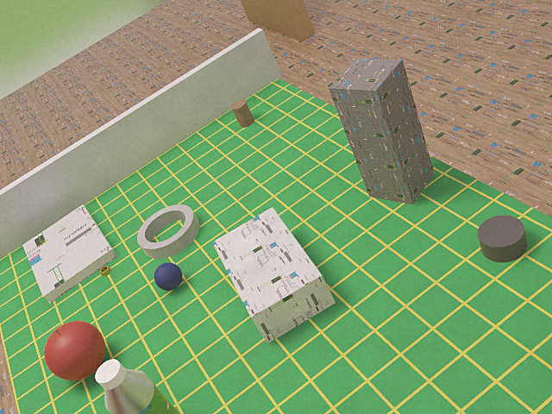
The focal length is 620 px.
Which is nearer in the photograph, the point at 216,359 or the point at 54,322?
the point at 216,359

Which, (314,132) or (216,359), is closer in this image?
(216,359)

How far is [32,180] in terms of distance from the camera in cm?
118.1

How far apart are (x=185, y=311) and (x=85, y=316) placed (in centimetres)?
18.9

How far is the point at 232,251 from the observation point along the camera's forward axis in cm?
87.3

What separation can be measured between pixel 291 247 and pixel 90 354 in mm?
309

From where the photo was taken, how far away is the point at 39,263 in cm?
111.1

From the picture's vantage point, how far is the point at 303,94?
1.248 metres

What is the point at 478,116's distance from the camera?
2.438m

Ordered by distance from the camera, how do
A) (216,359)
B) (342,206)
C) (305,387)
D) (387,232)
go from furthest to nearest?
(342,206) > (387,232) > (216,359) > (305,387)

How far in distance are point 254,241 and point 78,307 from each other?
1.112 feet

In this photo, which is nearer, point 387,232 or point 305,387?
point 305,387

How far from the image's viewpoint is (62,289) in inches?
41.12

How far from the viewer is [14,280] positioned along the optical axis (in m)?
1.136

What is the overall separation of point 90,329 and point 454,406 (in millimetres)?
495

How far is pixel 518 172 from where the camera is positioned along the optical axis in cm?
212.3

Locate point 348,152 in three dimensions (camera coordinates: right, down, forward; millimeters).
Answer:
(121, -92, 1044)

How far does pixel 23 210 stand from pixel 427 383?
85.6cm

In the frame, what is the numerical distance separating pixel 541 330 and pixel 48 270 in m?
0.799

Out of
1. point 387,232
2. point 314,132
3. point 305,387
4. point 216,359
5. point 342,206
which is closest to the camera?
point 305,387

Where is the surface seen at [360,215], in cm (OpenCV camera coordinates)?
(12.4, 1.2, 91.5)

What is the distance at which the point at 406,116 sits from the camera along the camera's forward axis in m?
0.835

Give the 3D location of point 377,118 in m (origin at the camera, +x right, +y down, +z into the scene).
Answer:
(0.132, -0.115, 0.806)
